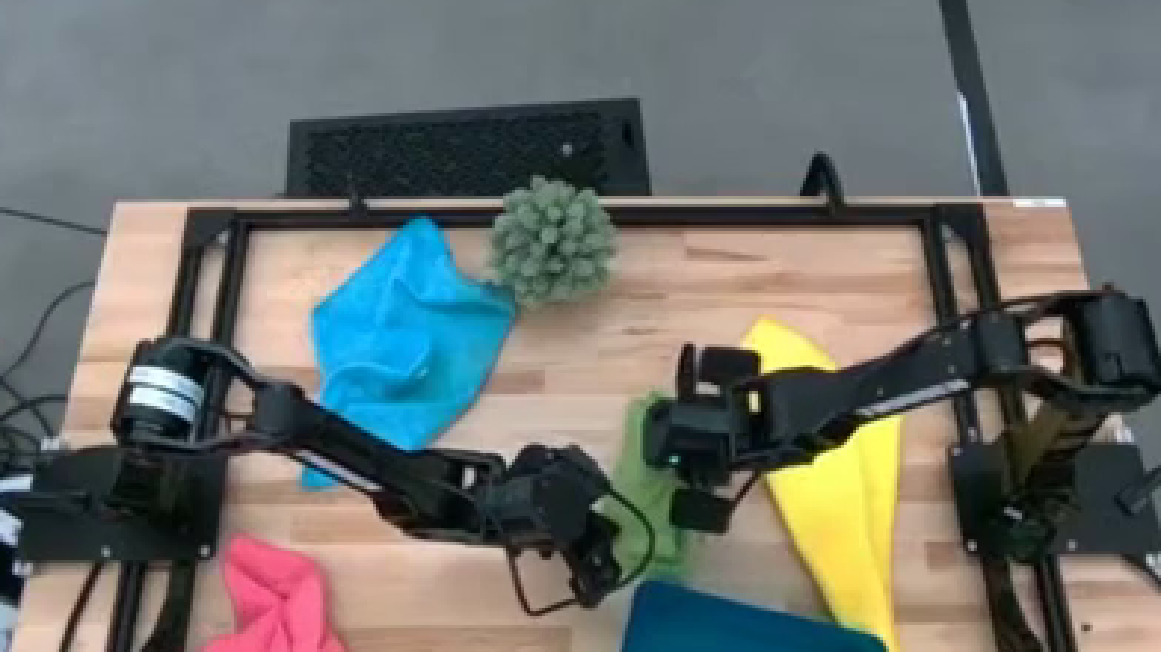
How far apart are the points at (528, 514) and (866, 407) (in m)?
0.297
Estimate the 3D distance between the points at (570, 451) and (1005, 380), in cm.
41.1
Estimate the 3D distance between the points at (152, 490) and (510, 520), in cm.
34.2
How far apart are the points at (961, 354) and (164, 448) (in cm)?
59.0
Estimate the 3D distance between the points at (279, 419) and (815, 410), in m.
0.425
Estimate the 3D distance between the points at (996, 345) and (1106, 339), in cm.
7.6
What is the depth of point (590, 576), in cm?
90.4
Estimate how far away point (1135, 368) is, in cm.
65.9
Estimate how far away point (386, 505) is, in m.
0.817
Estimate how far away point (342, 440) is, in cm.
75.5
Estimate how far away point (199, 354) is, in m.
0.720
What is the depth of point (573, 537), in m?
0.944
